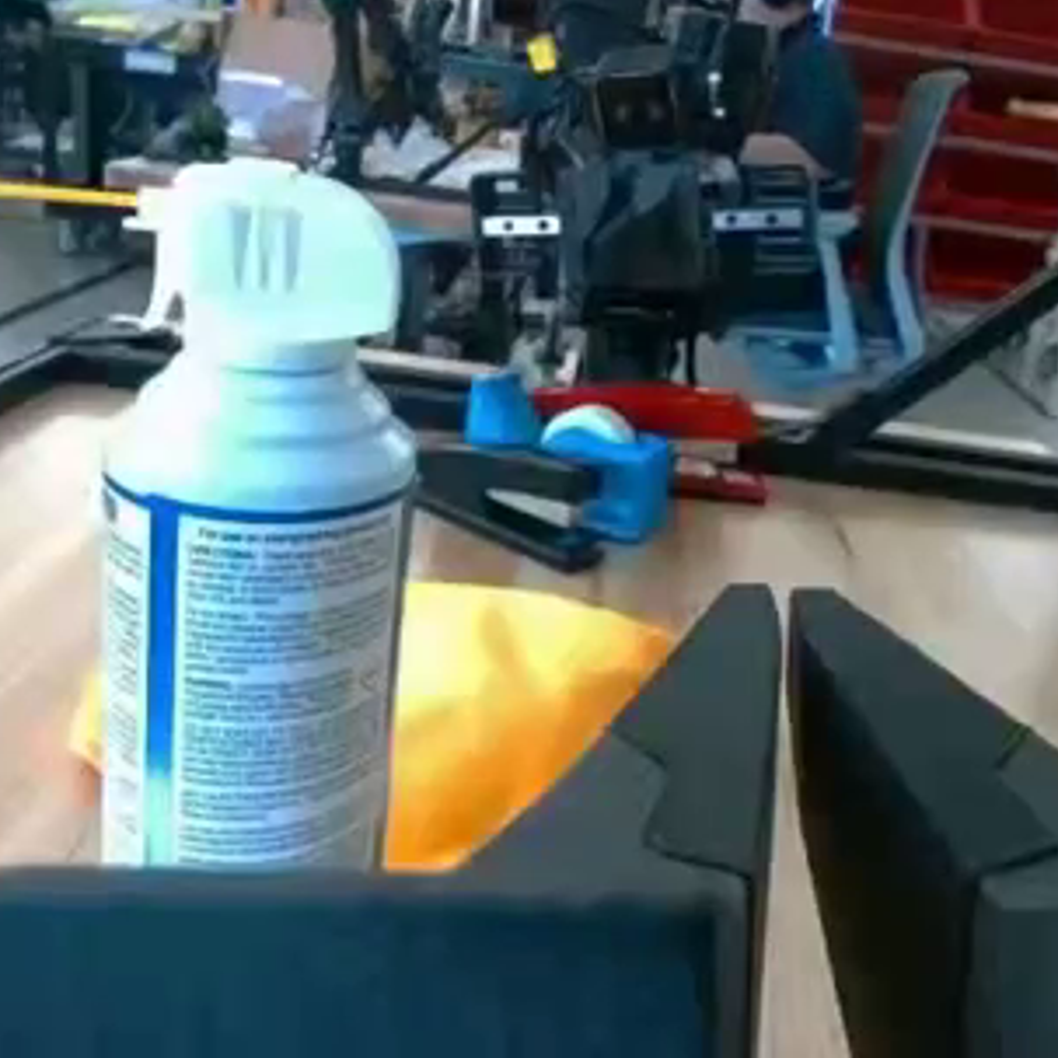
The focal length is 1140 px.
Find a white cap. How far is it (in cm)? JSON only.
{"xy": [274, 242], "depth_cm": 23.6}
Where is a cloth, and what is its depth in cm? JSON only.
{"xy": [522, 668], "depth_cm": 42.6}
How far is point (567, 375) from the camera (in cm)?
76.9
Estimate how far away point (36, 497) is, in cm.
58.2
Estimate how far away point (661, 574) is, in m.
0.601
